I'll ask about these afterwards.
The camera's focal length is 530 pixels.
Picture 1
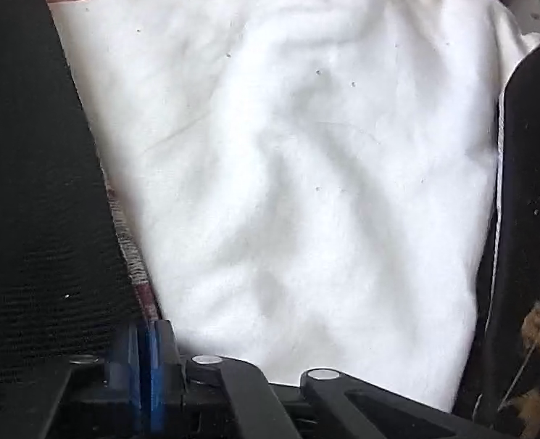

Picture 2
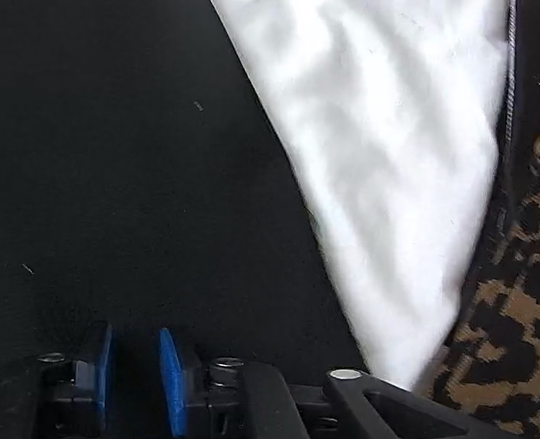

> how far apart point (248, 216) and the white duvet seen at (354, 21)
about 11.8 cm
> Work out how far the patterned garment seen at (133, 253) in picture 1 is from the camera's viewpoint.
about 17.3 cm
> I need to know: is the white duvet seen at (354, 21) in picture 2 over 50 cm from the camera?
nope
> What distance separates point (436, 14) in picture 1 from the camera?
about 25.9 cm
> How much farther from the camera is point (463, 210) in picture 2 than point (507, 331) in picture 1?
4.5 cm
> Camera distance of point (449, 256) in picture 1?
about 18.2 cm
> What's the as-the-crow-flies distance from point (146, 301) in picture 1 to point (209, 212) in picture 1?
about 4.0 cm
